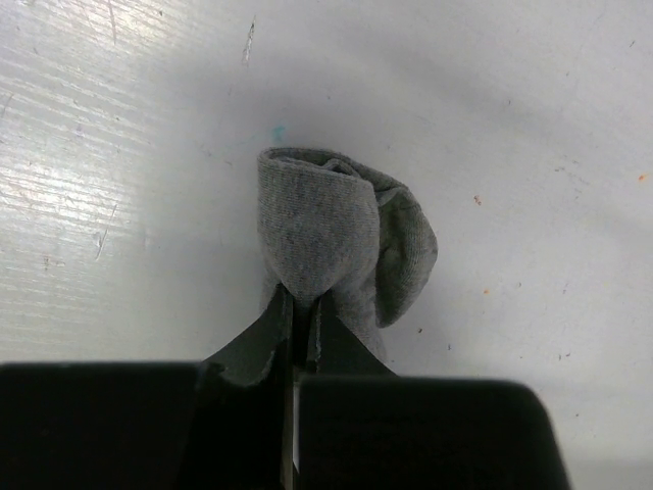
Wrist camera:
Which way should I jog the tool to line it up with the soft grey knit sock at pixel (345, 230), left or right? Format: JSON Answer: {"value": "right"}
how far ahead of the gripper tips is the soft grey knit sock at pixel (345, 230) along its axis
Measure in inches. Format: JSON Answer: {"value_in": 0.4}
